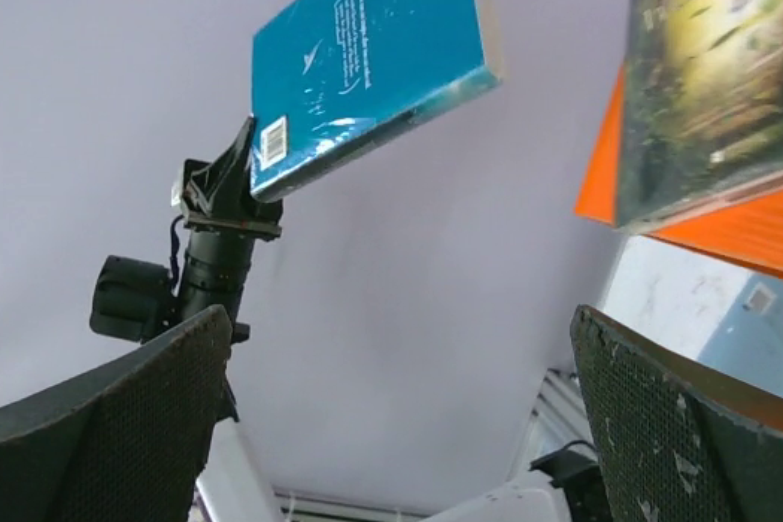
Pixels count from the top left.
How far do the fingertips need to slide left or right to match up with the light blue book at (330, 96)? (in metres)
About 0.048 metres to the left, I think.
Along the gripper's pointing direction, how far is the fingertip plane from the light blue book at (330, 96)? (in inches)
Approx. 9.9 inches.
